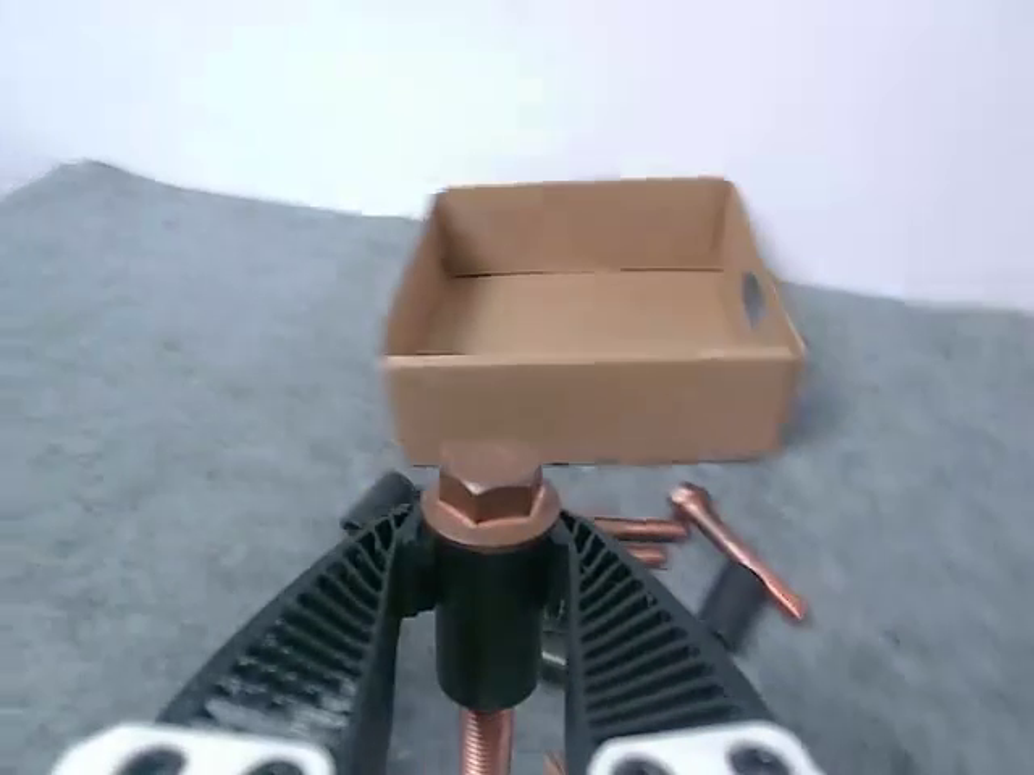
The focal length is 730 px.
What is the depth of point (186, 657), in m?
0.303
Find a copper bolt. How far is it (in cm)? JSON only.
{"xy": [488, 499], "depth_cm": 11.2}
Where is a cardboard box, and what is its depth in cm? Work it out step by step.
Location: (588, 414)
Opposite edges: (387, 330), (789, 317)
Size in pixels = √((789 − 387)² + (330 − 317)²) = 402 px
Actual size ≈ 19.8 cm
Distance = focal length × actual size ÷ size in pixels = 730 × 19.8 ÷ 402 = 36.0 cm
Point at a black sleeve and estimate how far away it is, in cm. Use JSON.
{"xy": [485, 620], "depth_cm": 12.1}
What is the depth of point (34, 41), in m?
0.622
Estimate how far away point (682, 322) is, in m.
0.427
